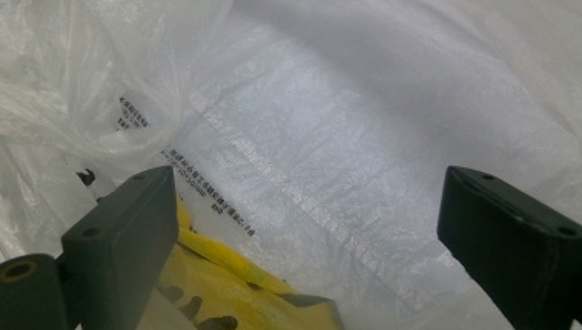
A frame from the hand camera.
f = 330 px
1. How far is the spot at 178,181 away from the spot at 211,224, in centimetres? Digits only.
3
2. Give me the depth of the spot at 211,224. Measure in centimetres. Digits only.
16
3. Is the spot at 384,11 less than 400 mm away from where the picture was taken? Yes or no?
yes
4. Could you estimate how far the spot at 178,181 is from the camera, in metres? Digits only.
0.17
